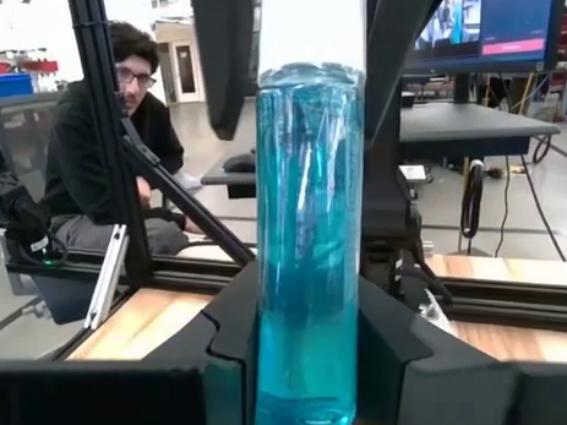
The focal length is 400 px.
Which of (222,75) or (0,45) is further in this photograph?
(0,45)

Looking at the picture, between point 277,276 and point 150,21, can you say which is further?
point 150,21

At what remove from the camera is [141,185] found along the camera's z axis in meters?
1.001

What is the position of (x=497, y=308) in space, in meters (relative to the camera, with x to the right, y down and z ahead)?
(0.260, 0.116, 0.499)

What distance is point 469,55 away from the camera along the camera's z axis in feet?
2.775

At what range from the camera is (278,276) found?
0.248 feet

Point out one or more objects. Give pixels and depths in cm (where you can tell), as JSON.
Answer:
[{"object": "seated person", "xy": [75, 157], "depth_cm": 116.4}, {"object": "clear blue tube", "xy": [310, 199]}]

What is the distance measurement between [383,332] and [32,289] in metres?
1.627

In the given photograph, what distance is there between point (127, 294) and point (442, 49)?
85.2cm

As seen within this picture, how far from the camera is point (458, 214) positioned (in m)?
2.853

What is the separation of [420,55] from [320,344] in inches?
43.12

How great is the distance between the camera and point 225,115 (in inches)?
3.94

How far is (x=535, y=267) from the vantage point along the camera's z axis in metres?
0.600

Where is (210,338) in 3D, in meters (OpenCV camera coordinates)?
(-0.012, 0.021, 0.064)

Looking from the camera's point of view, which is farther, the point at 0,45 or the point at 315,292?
the point at 0,45

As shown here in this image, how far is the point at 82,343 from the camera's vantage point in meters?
0.492

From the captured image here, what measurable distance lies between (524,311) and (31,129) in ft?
5.842

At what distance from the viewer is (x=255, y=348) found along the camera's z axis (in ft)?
0.245
